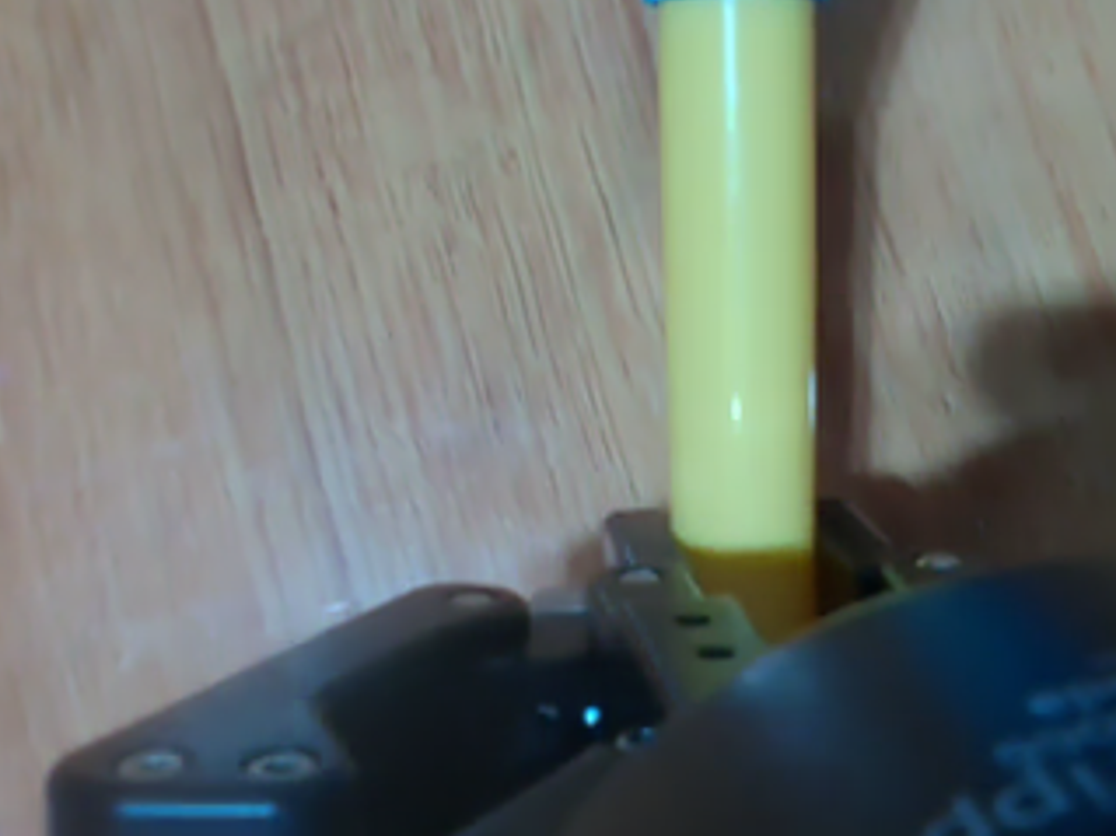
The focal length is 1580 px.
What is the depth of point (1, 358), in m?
0.30
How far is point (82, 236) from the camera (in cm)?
30.0
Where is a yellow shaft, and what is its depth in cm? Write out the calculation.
Location: (729, 36)
Opposite edges: (666, 316), (813, 316)
Apparent span = 813 - 666 = 147 px
Actual span ≈ 1.6 cm
Distance = focal length · actual span / apparent span = 1580 · 1.6 / 147 = 17.2 cm
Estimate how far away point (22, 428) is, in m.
0.29
